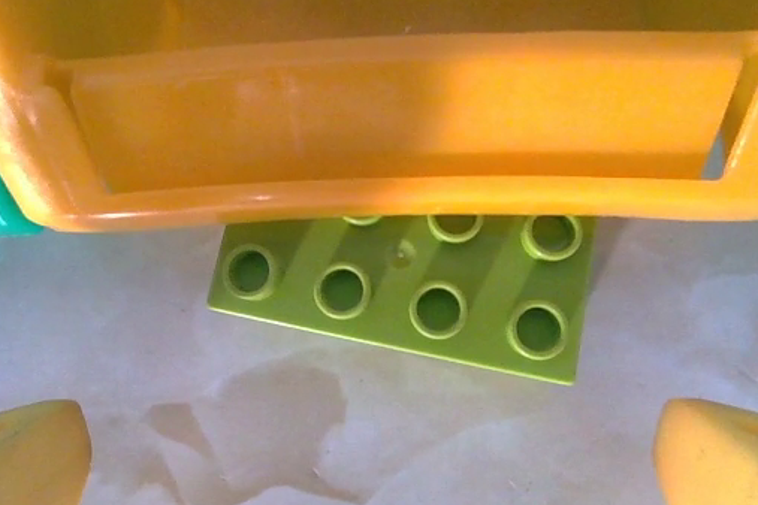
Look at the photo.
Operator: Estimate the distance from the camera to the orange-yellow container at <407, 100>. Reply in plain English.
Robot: Roughly 8.0 cm.
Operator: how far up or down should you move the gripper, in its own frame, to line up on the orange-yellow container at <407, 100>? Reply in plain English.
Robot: About 5.1 cm up.
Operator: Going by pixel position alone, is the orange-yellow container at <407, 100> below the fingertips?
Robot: No.
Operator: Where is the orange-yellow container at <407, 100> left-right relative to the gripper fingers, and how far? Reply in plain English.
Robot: It's 0.5 cm to the right.
